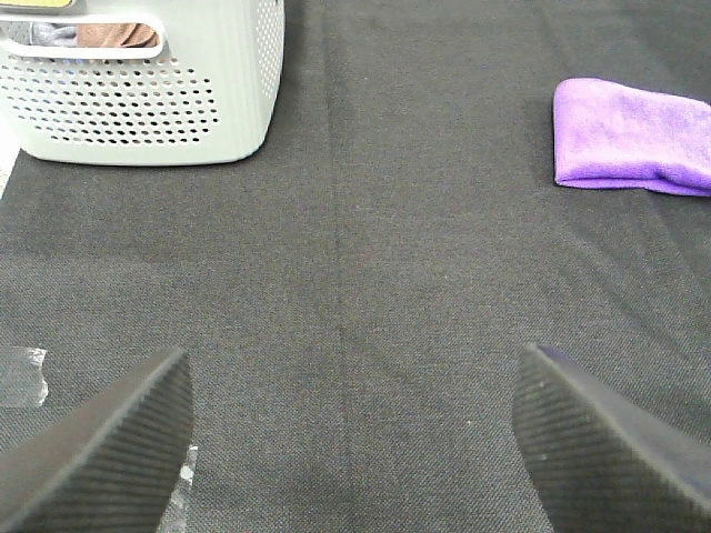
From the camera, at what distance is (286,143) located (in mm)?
507

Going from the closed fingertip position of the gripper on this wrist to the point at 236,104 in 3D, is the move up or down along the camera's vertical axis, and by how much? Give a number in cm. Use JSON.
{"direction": "up", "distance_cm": 14.1}

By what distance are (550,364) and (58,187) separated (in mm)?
460

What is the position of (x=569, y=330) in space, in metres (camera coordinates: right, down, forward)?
(0.154, 0.063, 0.393)

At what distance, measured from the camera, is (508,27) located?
2.181 feet

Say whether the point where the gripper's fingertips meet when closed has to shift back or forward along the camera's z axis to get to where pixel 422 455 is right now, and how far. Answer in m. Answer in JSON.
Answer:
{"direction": "forward", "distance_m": 0.208}

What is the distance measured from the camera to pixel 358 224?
44.6 cm

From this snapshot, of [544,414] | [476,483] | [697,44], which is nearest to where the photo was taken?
[544,414]

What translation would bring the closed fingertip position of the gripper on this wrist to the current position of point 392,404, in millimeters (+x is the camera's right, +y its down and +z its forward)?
(25, 72, 228)

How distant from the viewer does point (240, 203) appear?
45.7cm

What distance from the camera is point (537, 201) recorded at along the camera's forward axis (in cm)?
47.9

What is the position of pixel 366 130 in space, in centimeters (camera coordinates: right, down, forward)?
(1.2, -10.7, 52.5)

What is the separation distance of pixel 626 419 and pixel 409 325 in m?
0.302

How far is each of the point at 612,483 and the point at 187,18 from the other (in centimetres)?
38.0

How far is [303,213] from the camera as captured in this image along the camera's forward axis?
0.452 meters

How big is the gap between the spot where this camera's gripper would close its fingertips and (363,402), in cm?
23.9

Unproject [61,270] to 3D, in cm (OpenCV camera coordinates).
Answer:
(-21.4, 2.1, 40.7)

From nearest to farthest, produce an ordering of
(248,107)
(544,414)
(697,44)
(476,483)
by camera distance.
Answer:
(544,414) → (476,483) → (248,107) → (697,44)

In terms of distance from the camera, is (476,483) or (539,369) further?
(476,483)

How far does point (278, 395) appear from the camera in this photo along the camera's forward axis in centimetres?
35.0

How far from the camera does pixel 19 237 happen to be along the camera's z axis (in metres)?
0.425

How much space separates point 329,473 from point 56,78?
33.7cm

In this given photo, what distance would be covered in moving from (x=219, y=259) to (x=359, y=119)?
20.8 centimetres

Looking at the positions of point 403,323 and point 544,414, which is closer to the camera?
point 544,414

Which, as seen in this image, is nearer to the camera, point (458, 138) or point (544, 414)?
point (544, 414)

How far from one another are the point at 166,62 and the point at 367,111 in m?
0.208

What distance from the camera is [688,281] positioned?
17.04 inches
